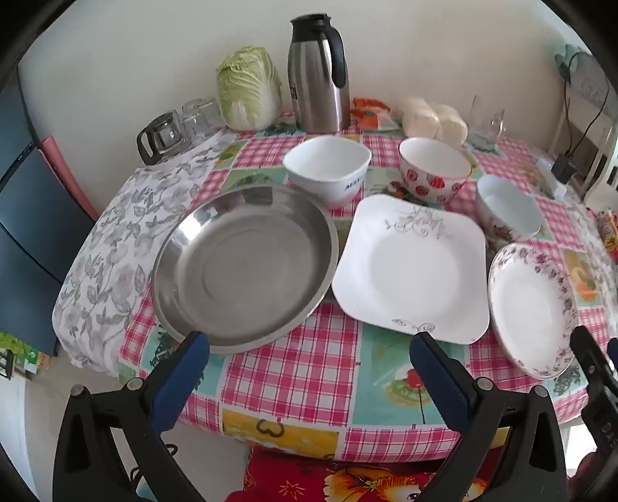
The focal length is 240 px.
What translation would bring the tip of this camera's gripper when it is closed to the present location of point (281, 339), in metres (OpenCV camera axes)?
(-0.026, 0.040, 0.099)

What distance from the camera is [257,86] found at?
0.383 m

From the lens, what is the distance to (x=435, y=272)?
243 millimetres

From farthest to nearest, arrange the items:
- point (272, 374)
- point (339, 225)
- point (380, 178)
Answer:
1. point (380, 178)
2. point (339, 225)
3. point (272, 374)

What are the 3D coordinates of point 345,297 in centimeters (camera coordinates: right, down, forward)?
(3.4, 2.9, 21.6)

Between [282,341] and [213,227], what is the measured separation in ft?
0.646

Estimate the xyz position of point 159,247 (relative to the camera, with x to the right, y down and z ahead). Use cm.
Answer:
(-23.9, -2.9, 32.7)

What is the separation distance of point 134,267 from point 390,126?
0.553 m

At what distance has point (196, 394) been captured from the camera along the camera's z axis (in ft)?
0.656

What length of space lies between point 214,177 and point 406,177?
338 mm

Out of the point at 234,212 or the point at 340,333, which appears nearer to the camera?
the point at 340,333

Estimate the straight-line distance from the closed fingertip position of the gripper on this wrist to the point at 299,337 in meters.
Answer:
0.105

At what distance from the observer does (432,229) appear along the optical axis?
269 mm

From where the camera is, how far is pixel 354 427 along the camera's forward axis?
0.172 metres

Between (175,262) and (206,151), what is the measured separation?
0.338 metres

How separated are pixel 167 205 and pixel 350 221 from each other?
0.336 m

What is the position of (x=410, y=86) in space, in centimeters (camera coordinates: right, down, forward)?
(27.4, -48.1, 45.7)

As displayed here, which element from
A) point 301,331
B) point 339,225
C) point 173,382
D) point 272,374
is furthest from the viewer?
point 339,225

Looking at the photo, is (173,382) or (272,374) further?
(272,374)

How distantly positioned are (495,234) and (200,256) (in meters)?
0.402

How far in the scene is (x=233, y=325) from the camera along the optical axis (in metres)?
0.244

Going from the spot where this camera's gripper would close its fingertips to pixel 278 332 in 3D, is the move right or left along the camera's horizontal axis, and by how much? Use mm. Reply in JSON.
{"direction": "left", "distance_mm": 26}

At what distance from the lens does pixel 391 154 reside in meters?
0.382

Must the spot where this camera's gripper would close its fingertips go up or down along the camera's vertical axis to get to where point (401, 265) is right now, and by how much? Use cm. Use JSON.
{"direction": "up", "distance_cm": 3.5}

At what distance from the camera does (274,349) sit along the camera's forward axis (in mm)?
224

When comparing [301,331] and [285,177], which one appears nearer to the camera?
[301,331]

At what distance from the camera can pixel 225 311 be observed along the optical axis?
0.255m
